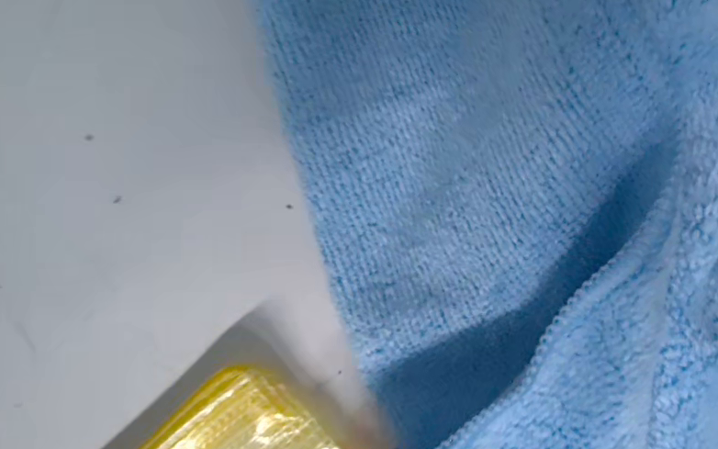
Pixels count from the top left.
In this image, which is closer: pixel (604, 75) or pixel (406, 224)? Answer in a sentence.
In the comparison between pixel (604, 75) and pixel (406, 224), the closer to the camera is pixel (604, 75).

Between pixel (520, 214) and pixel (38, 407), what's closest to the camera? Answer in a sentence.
From the camera's viewpoint, the closer of pixel (520, 214) and pixel (38, 407) is pixel (520, 214).

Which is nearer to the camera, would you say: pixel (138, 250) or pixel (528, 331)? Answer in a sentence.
Comparing how far pixel (138, 250) and pixel (528, 331) are from the camera, the nearer is pixel (528, 331).

